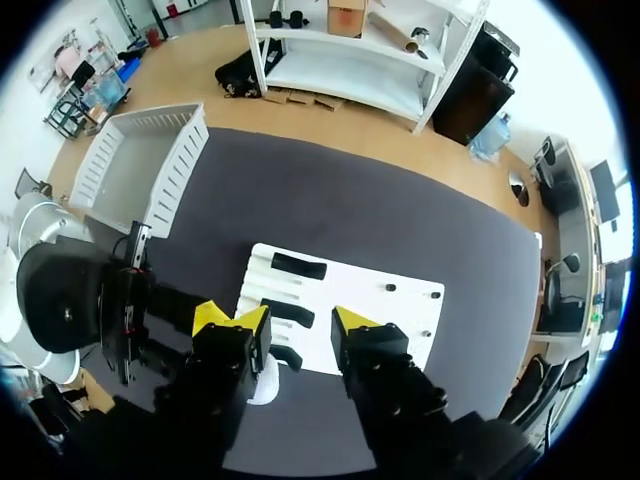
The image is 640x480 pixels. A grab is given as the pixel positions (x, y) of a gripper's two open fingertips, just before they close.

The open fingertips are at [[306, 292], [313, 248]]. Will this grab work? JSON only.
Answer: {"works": true}

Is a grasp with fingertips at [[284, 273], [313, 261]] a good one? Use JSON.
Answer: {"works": false, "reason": "too_narrow"}

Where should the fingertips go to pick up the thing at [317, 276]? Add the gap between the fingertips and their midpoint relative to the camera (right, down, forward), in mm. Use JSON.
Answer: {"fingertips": [[294, 283], [302, 252]], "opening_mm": 42, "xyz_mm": [-11, 44, 272]}

